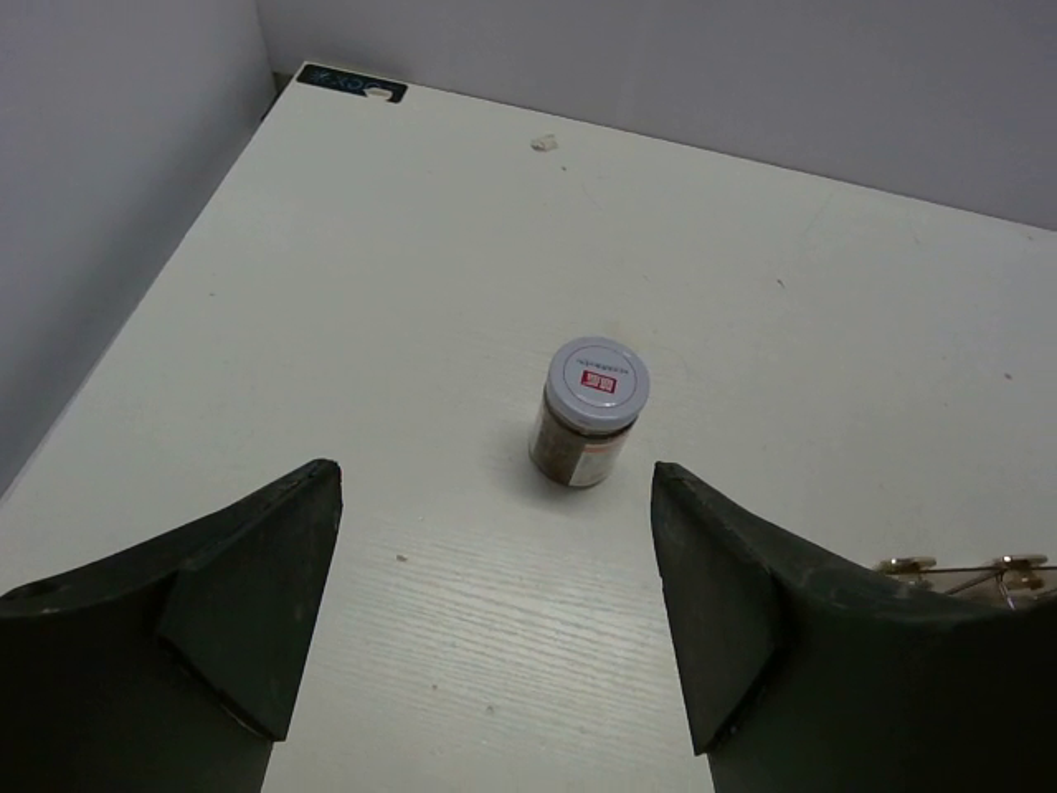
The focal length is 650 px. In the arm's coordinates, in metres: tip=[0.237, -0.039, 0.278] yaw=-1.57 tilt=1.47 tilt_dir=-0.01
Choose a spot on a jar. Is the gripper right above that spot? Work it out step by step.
Jar: at (597, 389)
Going straight down, the gripper lands at: (439, 690)
Gap right in the picture ≈ 0.077 m
Gap up in the picture ≈ 0.150 m
Picture right, in the arm's axes = (cos(yaw), sin(yaw)) = (cos(-1.57), sin(-1.57)) = (0.001, -1.000)
Picture up, in the arm's axes = (-sin(yaw), cos(yaw)) = (1.000, 0.001)
Move = gap right · picture right + gap up · picture up = 0.077 · (0.001, -1.000) + 0.150 · (1.000, 0.001) = (0.150, -0.077) m
Goal = tip + move = (0.237, -0.039) + (0.150, -0.077) = (0.387, -0.116) m
Distance to move = √(0.150² + (-0.077)²) = 0.169 m
Lined up (within 0.02 m)? 0.169 ≥ 0.02, so no
